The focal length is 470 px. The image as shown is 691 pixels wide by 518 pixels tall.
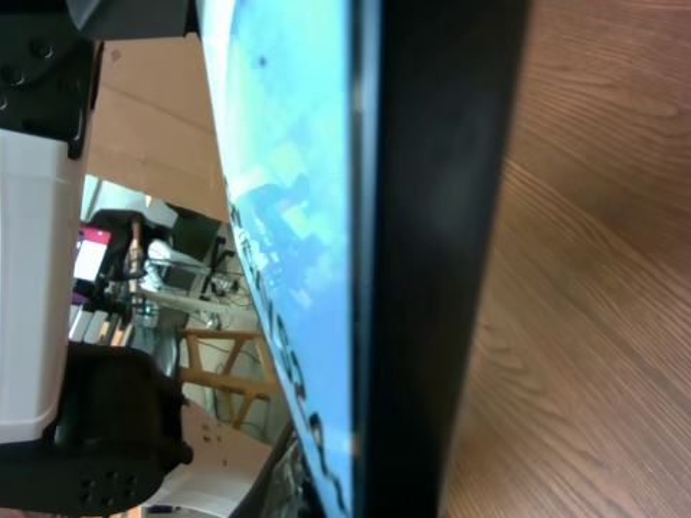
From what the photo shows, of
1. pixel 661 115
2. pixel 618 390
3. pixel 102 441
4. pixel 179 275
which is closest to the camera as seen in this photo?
pixel 102 441

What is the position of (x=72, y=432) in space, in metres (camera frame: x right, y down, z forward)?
(-0.154, 0.098, 0.265)

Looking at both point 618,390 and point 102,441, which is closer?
point 102,441

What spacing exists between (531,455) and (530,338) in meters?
0.115

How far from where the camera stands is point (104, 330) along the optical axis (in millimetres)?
2238

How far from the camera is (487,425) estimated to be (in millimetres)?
507

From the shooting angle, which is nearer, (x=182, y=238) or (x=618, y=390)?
(x=618, y=390)

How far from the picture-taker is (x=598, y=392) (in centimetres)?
42.0

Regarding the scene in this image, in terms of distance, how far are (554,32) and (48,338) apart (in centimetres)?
62.6

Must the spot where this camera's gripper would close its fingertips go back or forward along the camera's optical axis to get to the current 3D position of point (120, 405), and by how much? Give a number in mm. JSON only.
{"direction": "forward", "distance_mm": 197}

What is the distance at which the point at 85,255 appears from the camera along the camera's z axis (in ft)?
8.051

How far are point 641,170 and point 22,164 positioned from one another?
48.8 cm

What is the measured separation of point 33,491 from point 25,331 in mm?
100

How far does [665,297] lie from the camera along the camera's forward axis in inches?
15.53

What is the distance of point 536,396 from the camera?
0.468 meters

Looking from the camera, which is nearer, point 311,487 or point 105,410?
point 311,487

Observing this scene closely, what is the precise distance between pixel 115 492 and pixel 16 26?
24.9cm

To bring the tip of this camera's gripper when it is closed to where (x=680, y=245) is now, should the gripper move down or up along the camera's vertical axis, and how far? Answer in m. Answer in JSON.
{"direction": "up", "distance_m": 0.046}

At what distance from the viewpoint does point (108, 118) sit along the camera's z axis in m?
0.702

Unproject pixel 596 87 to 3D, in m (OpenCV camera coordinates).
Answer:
(0.276, -0.189, 0.504)

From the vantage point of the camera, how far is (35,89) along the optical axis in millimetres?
166

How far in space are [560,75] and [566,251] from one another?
8.76 inches

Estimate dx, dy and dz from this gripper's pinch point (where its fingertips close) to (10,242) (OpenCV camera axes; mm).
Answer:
(-141, -41, 100)

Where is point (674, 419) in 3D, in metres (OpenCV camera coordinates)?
(0.263, 0.128, 0.366)

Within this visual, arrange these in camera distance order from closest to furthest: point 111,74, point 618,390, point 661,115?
1. point 618,390
2. point 661,115
3. point 111,74

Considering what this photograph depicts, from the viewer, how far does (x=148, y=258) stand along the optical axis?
3247 mm

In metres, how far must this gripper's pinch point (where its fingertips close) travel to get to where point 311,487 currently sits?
0.035
